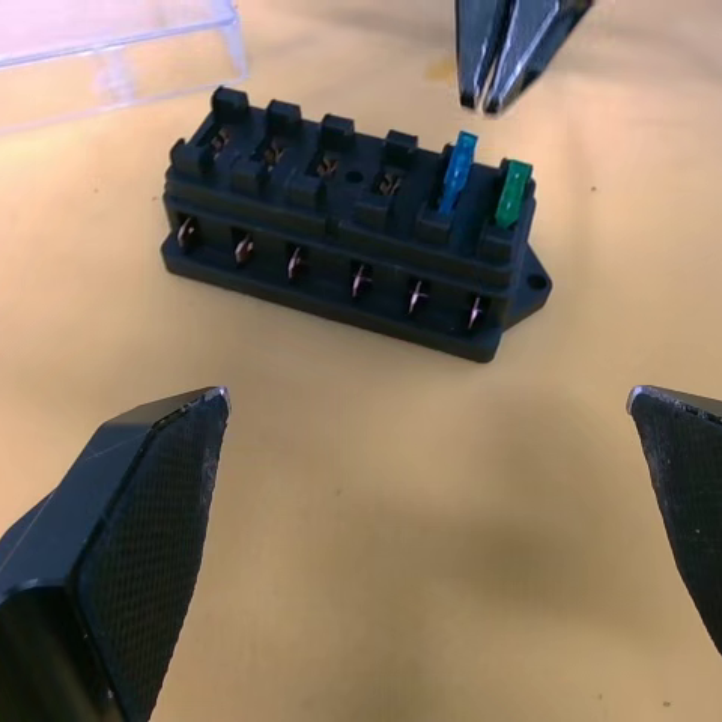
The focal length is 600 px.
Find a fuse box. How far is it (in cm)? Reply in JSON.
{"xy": [354, 245], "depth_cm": 14.9}
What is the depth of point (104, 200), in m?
0.180
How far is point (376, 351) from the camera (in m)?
0.157
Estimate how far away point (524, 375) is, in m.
0.153
